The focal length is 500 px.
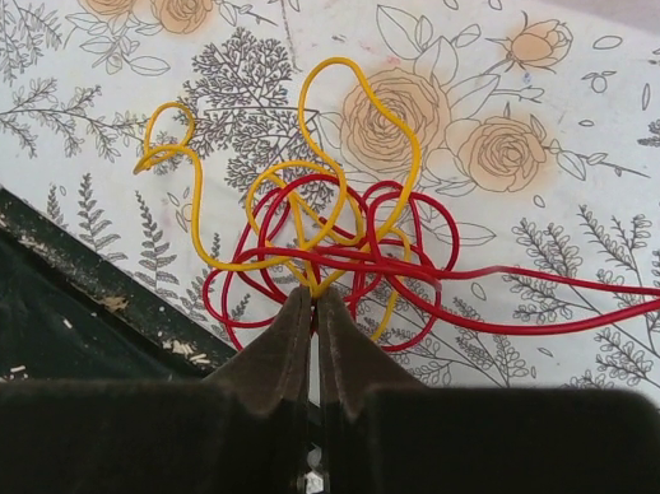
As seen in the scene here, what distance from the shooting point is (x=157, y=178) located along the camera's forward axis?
0.21 m

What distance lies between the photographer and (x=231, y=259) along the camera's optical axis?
0.20m

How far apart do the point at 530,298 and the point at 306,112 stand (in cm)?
10.7

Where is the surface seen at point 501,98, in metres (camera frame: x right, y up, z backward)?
(0.060, 0.052, -0.174)

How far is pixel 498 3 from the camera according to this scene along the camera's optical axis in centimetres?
17.4

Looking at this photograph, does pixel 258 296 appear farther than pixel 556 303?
Yes

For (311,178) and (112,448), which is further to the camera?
(311,178)

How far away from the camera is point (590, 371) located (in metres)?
0.17

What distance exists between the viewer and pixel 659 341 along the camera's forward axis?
16.0 centimetres

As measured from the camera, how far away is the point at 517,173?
0.566 feet

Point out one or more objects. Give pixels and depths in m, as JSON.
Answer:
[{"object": "black strip", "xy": [1, 294], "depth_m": 0.242}, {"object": "flowered cloth", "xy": [524, 92], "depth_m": 0.172}]

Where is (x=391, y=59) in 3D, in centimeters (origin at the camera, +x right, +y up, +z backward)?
(2.3, 7.0, -18.5)

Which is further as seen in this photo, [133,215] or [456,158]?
[133,215]

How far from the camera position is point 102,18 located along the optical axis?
8.72 inches

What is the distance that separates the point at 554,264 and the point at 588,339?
0.087 ft

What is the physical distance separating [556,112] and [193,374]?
0.18 meters

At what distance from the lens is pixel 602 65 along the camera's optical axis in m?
0.17

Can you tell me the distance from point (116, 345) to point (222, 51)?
13.7cm
